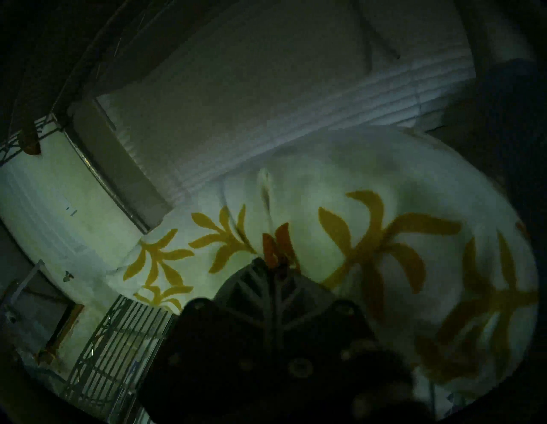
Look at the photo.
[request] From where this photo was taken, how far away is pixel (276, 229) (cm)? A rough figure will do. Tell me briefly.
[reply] Pixel (276, 229) appears at a camera distance of 12 centimetres.
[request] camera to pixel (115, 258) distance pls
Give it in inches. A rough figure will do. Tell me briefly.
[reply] In this image, the depth of pixel (115, 258) is roughly 29 inches.
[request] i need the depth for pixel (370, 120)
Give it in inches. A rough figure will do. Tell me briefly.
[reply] Along the camera's viewing axis, pixel (370, 120) is 15 inches out.
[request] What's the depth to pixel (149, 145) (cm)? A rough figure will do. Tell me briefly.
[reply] From the lens, pixel (149, 145) is about 50 centimetres away.
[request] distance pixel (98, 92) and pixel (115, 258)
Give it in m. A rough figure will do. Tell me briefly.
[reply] A straight line from pixel (98, 92) to pixel (115, 258) would be 0.64 metres long.
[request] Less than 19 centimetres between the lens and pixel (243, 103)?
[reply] No.
